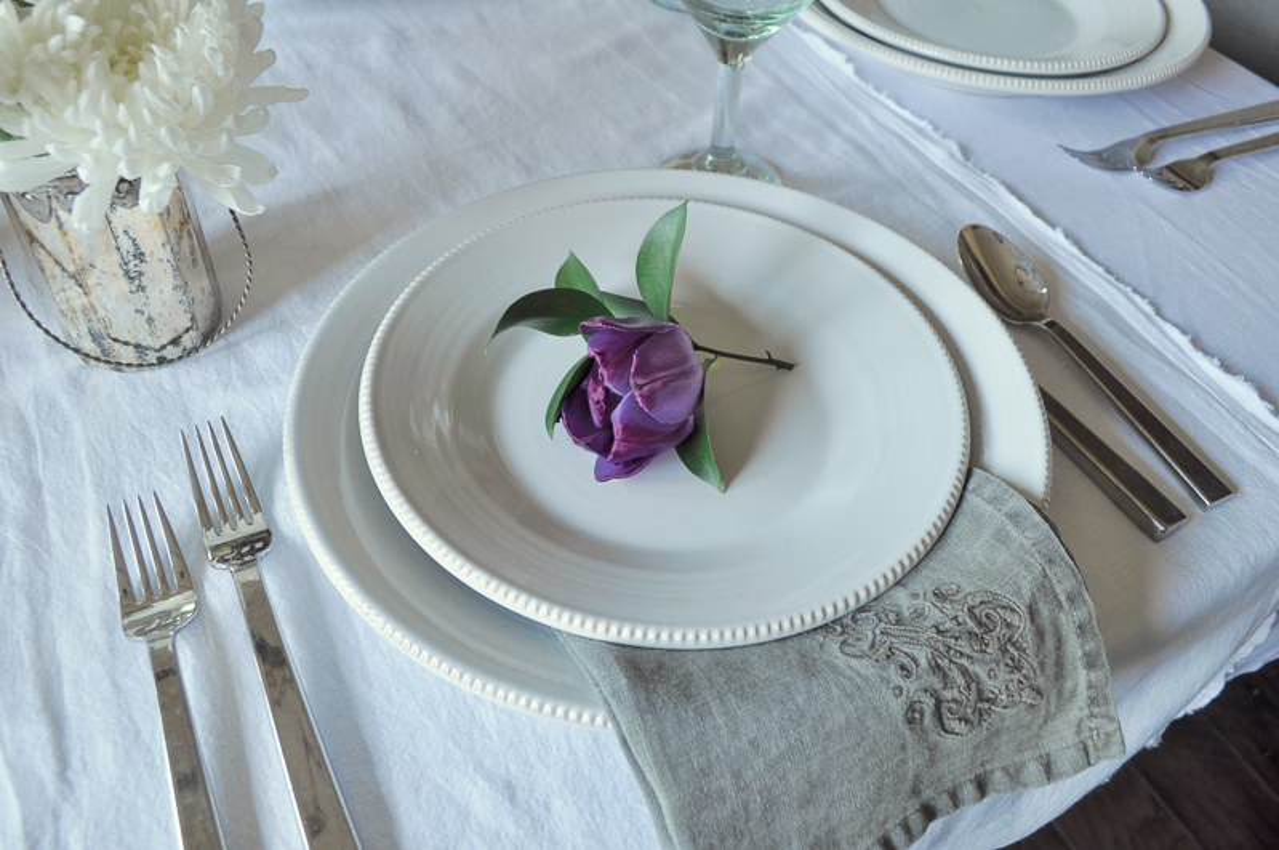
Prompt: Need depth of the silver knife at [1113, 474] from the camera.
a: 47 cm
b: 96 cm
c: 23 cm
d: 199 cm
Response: a

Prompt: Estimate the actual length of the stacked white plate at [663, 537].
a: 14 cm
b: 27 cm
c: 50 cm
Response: b

